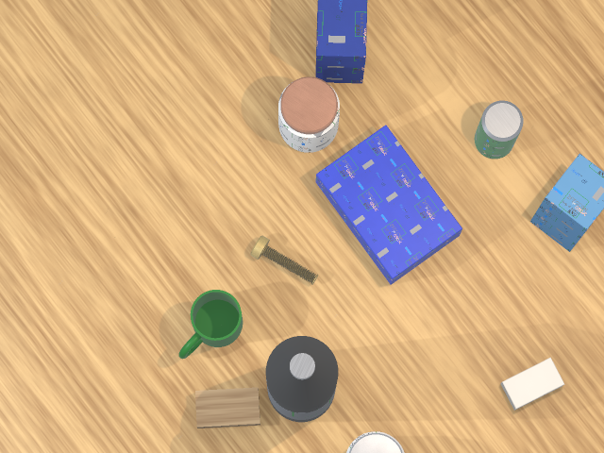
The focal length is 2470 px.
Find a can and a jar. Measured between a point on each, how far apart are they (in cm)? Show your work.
Can: at (498, 129), depth: about 313.5 cm
Jar: at (309, 114), depth: about 314.0 cm
Gap across the image: about 24.1 cm
Depth gap = 314.0 - 313.5 = 0.5 cm
Total distance = sqrt(gap across the image^2 + depth gap^2) = sqrt(24.1^2 + 0.5^2) = 24.1 cm
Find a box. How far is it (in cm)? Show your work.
Pixel: (388, 204)
Edge pixels: (349, 151), (427, 258)
Apparent span = sqrt((427 - 349)^2 + (258 - 151)^2) = 132 px
Real span: about 17.2 cm
Depth = focal length * real span / apparent span = 2470 * 17.2 / 132 = 321.8 cm
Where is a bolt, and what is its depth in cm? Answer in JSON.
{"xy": [281, 260], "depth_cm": 322.1}
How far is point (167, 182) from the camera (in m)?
3.259
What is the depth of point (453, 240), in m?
3.247
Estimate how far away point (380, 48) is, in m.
3.287
